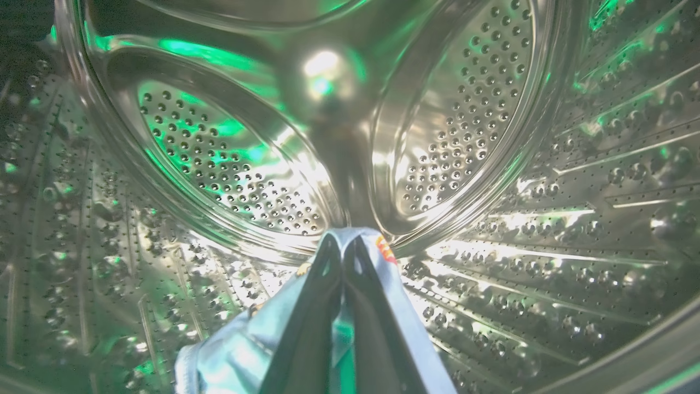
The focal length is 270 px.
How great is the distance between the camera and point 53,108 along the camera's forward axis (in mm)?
186
